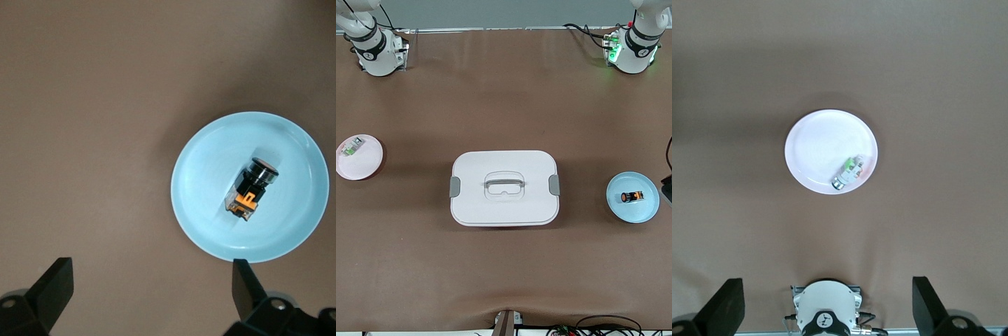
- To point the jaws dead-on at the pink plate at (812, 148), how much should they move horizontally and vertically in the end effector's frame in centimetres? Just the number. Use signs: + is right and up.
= -5.4, +7.1
